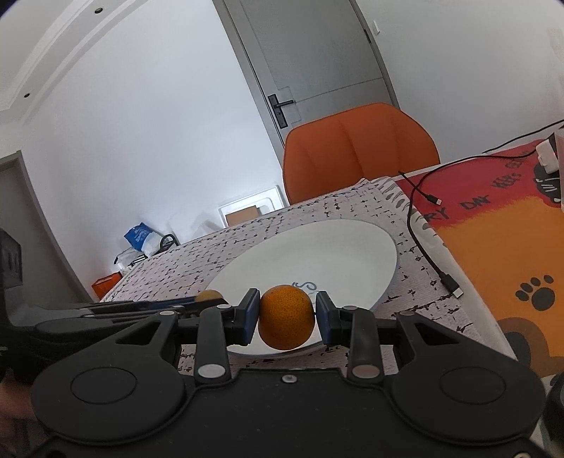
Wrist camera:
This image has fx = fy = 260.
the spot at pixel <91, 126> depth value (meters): 1.67
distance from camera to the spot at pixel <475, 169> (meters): 0.40
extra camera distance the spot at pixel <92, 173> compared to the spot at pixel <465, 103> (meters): 1.08
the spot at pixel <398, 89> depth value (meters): 1.39
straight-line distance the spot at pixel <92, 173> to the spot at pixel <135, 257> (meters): 0.89
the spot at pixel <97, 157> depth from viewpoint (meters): 1.79
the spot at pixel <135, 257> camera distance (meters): 1.98
